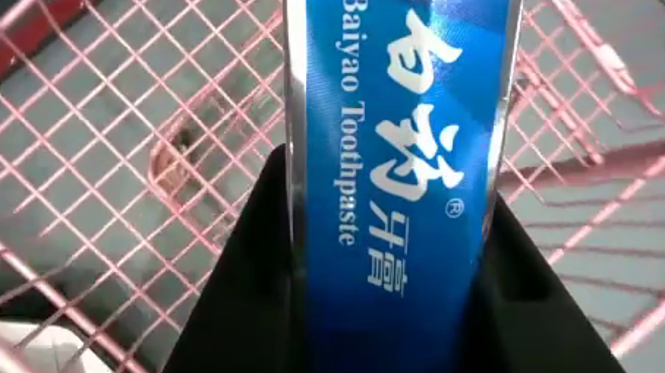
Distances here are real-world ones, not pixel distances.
The segment joining the point at (6, 190) and the point at (109, 246) has a length of 0.21 metres.
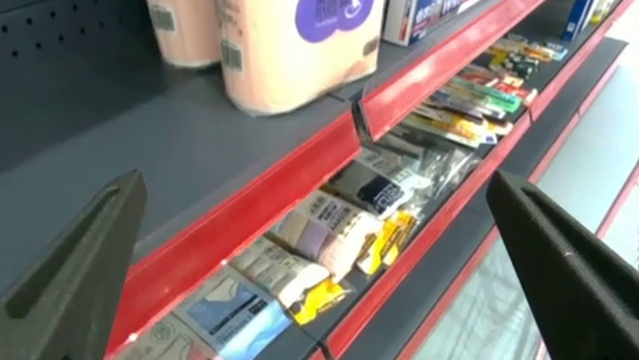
The segment joining the point at (636, 60) and the point at (156, 341) has a length of 2.83 metres.
